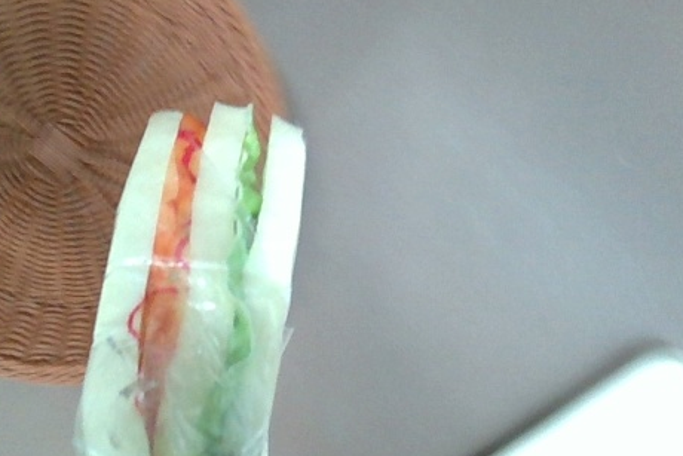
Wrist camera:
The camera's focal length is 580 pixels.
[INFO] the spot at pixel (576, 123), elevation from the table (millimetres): 0
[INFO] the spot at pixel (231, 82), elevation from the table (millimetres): 26
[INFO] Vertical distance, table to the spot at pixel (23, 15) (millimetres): 16
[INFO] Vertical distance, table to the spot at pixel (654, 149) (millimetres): 0
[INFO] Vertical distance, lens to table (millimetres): 388
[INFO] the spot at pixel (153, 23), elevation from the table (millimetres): 17
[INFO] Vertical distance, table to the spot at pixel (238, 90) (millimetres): 28
